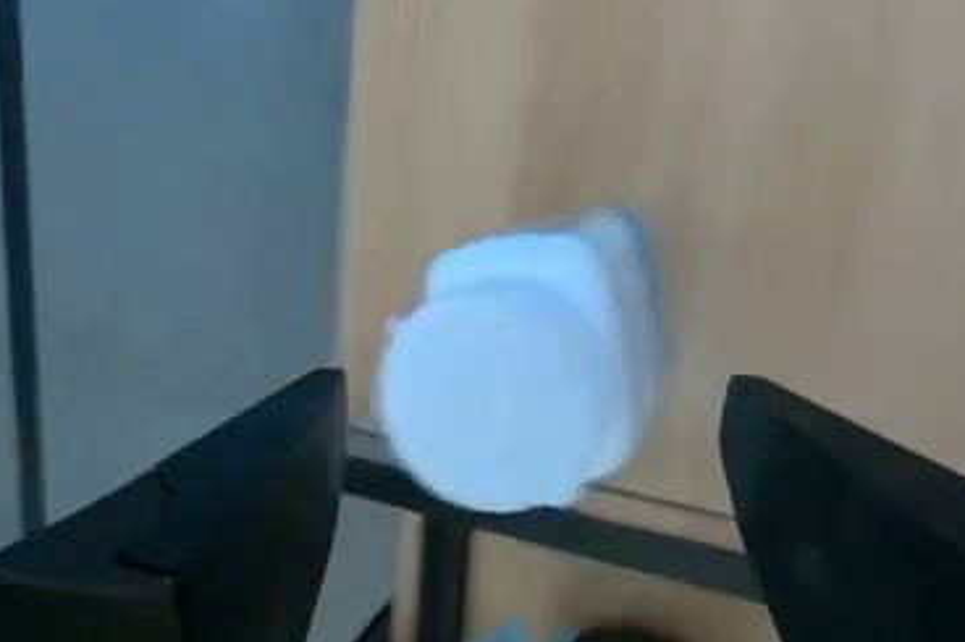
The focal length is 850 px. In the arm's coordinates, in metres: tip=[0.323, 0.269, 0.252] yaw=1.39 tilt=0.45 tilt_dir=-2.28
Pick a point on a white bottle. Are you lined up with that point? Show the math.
White bottle: pixel (512, 365)
Spot straight below the gripper: (603, 358)
Error right in the picture ≈ -0.014 m
Error up in the picture ≈ -0.002 m
Picture right, in the arm's axes = (cos(yaw), sin(yaw)) = (cos(1.39), sin(1.39)) = (0.180, 0.984)
Picture up, in the arm's axes = (-sin(yaw), cos(yaw)) = (-0.984, 0.180)
Move = error right × picture right + error up × picture up = -0.014 × (0.180, 0.984) + (-0.002) × (-0.984, 0.180) = (-0.001, -0.014) m
Target = tip + move = (0.323, 0.269) + (-0.001, -0.014) = (0.322, 0.255) m
Length of the move = √((-0.001)² + (-0.014)²) = 0.014 m
Lined up (within 0.02 m)? 0.014 < 0.02, so yes
